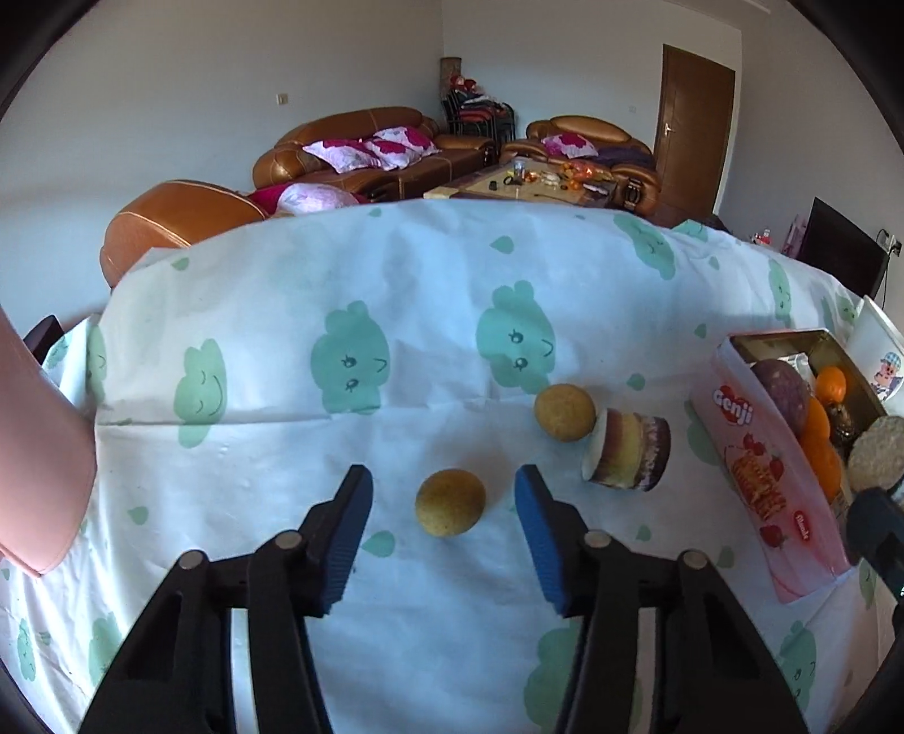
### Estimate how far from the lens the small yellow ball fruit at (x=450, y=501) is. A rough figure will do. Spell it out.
twelve centimetres

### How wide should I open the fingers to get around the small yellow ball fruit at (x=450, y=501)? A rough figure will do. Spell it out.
three centimetres

